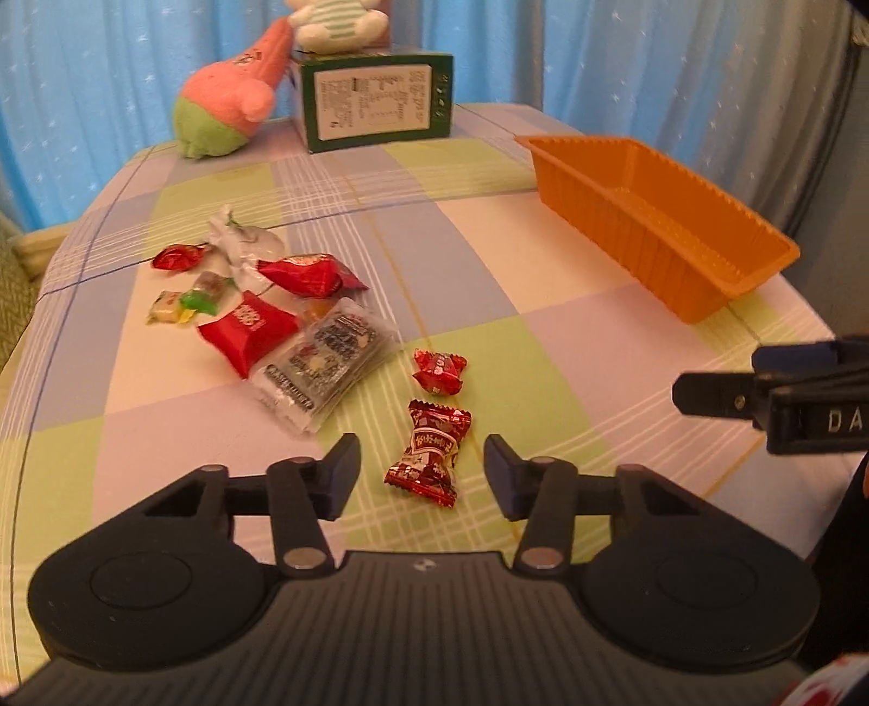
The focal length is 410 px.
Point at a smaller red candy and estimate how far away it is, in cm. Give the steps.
Location: (439, 371)
Edges: (417, 370), (461, 377)
Apparent size = sqrt((461 - 417)**2 + (377 - 370)**2) = 45 px
Actual size ~ 2.4 cm
Distance from the camera = focal length * actual size / apparent size = 410 * 2.4 / 45 = 21.9 cm
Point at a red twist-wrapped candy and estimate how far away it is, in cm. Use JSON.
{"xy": [428, 453], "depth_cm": 18.6}
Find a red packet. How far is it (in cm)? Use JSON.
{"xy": [247, 331], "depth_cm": 22.2}
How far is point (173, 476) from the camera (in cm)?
18.2
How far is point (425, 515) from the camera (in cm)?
18.2
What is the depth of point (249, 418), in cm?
21.1
